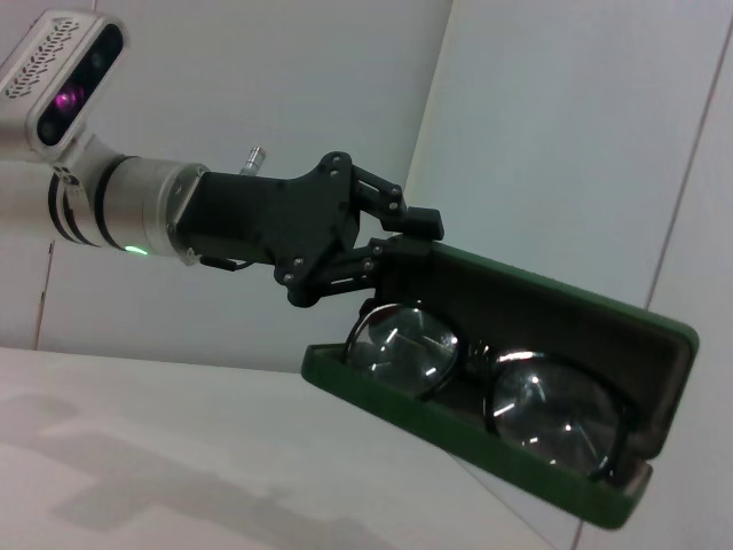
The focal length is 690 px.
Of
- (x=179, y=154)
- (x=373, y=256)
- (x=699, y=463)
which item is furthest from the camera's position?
(x=179, y=154)

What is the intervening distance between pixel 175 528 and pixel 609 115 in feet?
1.562

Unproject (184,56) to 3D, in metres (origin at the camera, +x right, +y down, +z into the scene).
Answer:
(-0.197, -0.229, 0.726)

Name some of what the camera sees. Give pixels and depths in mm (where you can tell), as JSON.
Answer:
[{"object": "case", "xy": [550, 303], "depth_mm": 312}, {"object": "glasses", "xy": [487, 384]}, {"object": "tiled white wall", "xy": [550, 138], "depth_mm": 662}]

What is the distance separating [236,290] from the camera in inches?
32.06

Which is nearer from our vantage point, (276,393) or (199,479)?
(199,479)

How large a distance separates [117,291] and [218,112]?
223 mm

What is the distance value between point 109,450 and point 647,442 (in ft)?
1.386

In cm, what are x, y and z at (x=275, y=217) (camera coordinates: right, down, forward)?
(-5.1, -3.1, 35.4)

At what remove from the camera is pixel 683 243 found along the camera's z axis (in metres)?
0.521

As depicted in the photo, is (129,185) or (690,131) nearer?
(129,185)

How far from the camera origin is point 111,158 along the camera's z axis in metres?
0.377

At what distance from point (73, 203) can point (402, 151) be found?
0.543m

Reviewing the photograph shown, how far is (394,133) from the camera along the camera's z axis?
2.805 feet

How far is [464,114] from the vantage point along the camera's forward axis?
79.3 cm

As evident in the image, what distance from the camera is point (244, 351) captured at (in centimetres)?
83.8

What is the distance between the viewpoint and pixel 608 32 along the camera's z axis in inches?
24.29

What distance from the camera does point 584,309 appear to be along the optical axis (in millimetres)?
306
